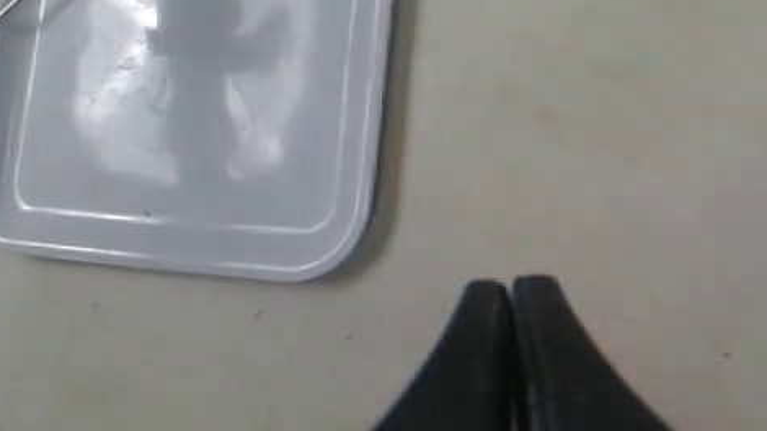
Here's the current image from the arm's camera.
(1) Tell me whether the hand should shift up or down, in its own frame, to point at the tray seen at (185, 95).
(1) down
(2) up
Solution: 1
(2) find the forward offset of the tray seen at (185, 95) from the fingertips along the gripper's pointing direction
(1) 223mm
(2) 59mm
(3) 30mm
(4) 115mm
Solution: 1
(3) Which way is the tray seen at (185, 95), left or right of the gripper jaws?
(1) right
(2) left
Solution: 2
